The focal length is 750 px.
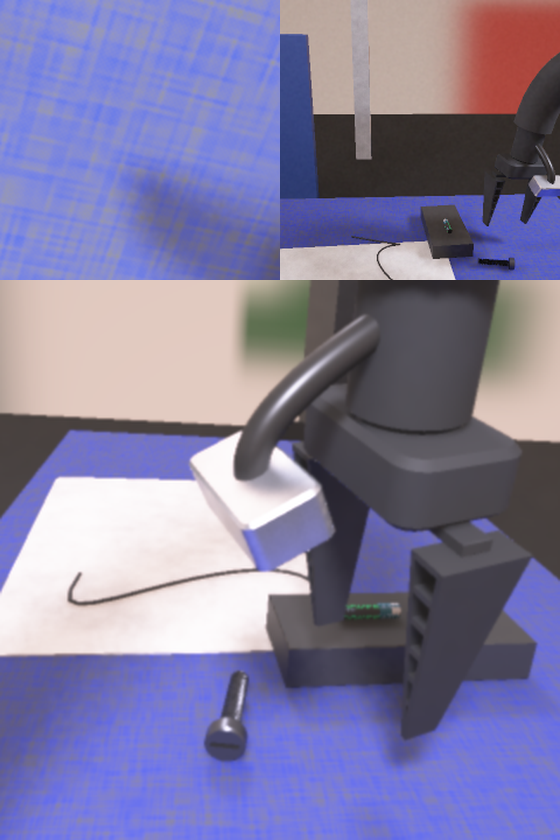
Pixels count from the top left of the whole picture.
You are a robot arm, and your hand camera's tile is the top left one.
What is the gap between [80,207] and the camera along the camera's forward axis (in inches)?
7.24

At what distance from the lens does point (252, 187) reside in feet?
0.611

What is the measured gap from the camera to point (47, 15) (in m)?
0.160

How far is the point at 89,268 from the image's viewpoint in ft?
0.633

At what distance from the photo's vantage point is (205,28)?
0.165m

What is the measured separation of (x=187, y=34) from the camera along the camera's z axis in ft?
0.542

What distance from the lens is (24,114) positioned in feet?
0.560

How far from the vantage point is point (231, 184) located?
0.185 metres

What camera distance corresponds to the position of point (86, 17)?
0.529 ft
